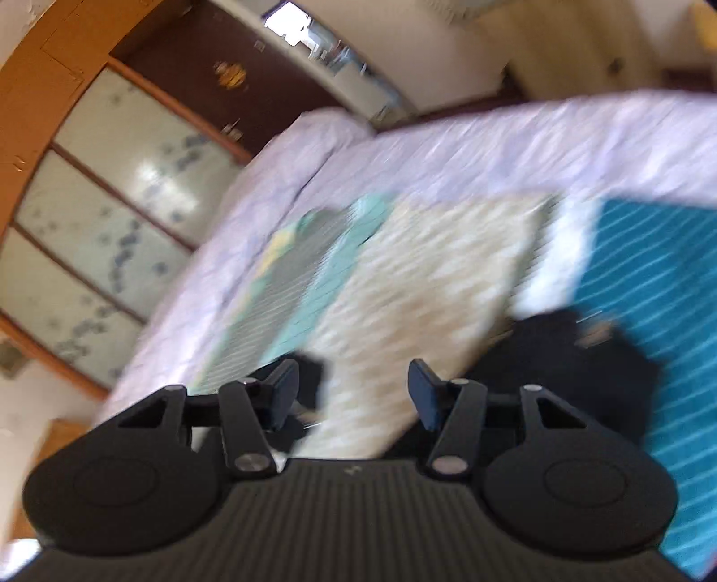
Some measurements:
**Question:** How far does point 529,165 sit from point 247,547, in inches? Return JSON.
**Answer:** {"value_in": 13.8}

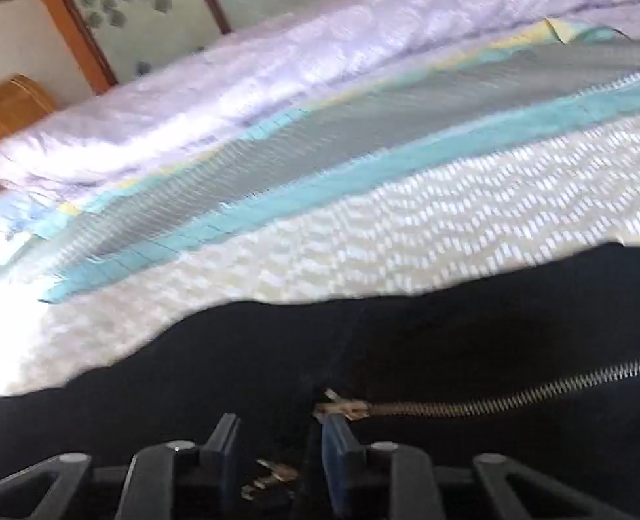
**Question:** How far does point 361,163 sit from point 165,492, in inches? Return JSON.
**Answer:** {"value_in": 18.3}

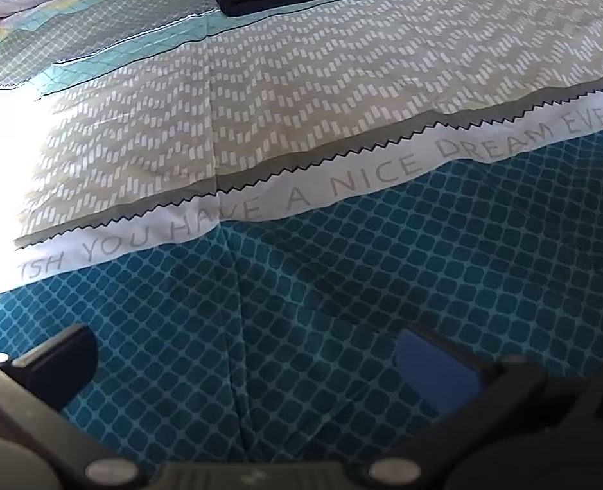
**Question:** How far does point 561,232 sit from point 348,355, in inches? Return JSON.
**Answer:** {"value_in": 5.7}

